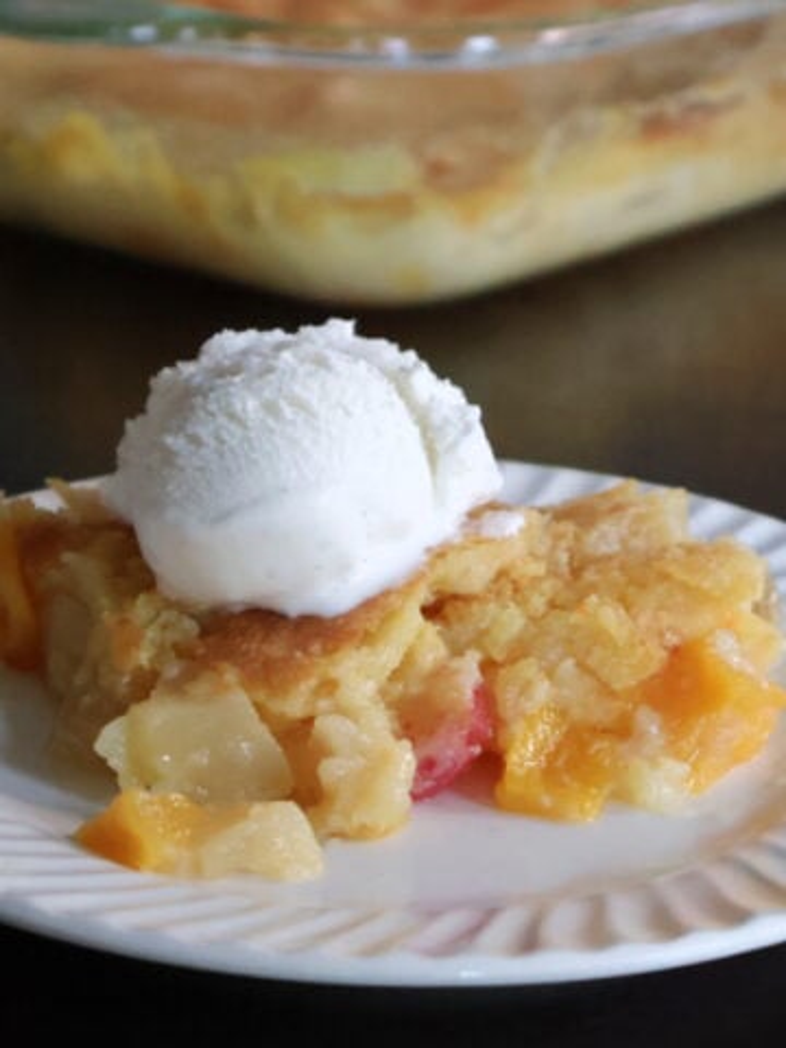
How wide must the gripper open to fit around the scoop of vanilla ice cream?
Around 5.5 centimetres across.
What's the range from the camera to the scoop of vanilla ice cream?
Roughly 48.2 centimetres.
